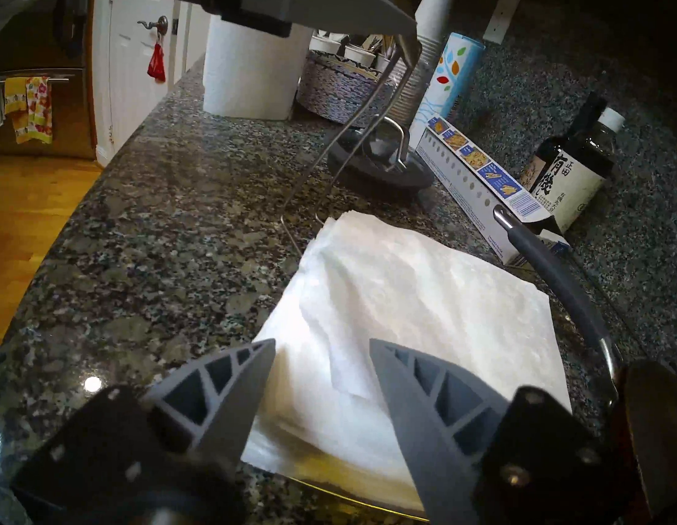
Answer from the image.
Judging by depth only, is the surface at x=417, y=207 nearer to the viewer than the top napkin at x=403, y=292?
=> Nope.
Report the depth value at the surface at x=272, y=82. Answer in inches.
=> Approximately 16.4 in.
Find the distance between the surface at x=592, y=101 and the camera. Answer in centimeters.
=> Approximately 34.7 cm.
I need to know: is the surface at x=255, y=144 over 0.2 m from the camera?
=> Yep.
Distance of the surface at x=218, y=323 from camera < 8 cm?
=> Nope.
